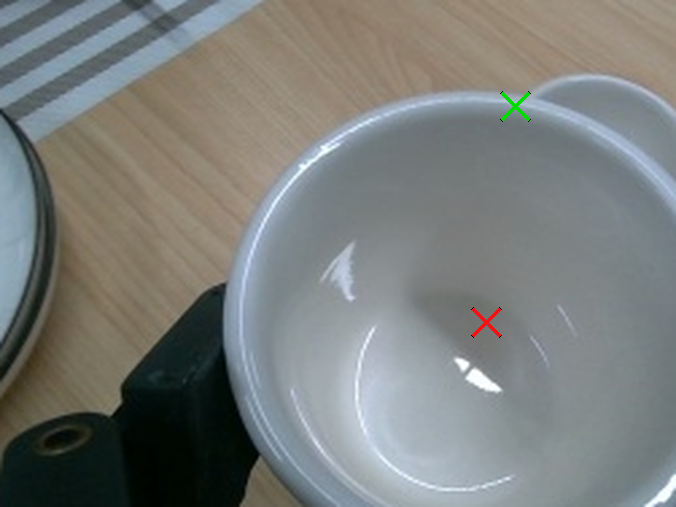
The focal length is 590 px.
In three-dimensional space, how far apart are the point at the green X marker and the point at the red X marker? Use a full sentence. distance from the point at the green X marker to the point at the red X marker is roughly 3.5 cm
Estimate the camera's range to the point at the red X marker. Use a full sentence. The z-distance from the camera to the point at the red X marker is 9.4 cm.
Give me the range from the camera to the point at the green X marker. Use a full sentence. Seen from the camera, the point at the green X marker lies at a depth of 7.8 cm.
